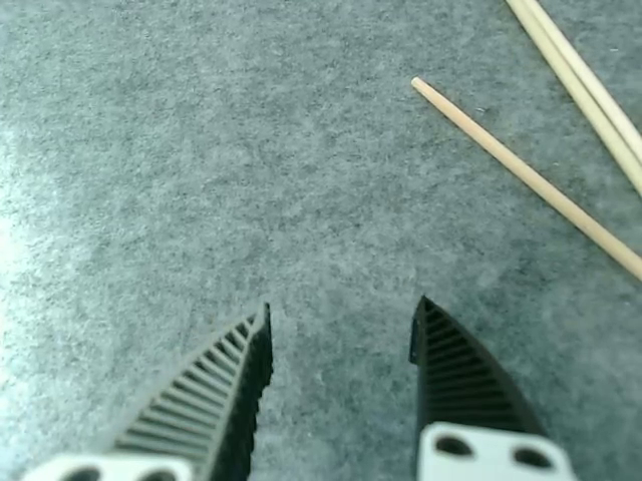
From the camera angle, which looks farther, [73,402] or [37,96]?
[37,96]

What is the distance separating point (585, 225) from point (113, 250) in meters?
0.171

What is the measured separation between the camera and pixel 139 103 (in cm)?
20.8

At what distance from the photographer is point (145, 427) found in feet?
0.265

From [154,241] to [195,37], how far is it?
108 mm

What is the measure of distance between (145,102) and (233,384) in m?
0.160

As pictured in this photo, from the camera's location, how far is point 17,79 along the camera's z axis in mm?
227

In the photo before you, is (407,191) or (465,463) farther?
(407,191)

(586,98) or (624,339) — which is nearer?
(624,339)

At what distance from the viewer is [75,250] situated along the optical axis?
0.595 ft

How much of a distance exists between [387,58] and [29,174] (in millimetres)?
165

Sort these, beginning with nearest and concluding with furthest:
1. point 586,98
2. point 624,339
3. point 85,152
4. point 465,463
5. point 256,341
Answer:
point 465,463
point 256,341
point 624,339
point 586,98
point 85,152

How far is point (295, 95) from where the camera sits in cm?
19.7

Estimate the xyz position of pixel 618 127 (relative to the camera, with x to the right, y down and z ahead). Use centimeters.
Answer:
(10.5, -4.0, 15.8)

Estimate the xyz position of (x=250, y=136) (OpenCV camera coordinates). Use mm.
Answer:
(-29, -45, 191)

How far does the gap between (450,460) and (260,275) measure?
10.5 cm

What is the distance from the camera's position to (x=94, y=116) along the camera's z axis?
0.686 feet

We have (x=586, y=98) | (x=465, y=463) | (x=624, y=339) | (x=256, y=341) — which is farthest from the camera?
(x=586, y=98)

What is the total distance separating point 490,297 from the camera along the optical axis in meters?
0.150

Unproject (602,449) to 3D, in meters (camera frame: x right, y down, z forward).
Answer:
(0.081, 0.059, 0.129)

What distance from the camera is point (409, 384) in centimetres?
14.3

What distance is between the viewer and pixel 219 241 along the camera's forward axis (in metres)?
0.173

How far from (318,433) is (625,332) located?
0.328 feet
